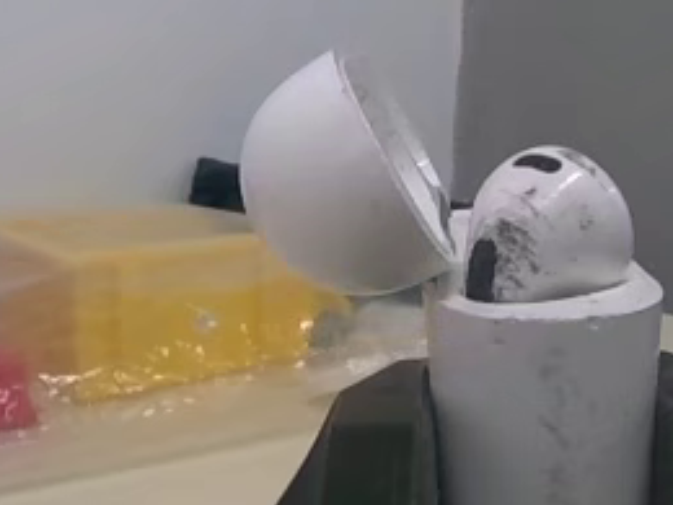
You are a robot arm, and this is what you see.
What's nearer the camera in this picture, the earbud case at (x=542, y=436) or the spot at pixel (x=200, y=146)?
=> The earbud case at (x=542, y=436)
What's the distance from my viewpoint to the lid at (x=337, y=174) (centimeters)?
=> About 8.1 cm
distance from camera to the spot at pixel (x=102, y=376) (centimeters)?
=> About 47.1 cm
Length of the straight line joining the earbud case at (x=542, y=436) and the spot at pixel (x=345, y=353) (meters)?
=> About 0.454 m
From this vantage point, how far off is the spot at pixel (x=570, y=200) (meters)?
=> About 0.081 m
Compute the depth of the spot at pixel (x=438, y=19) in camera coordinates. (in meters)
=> About 0.922 m
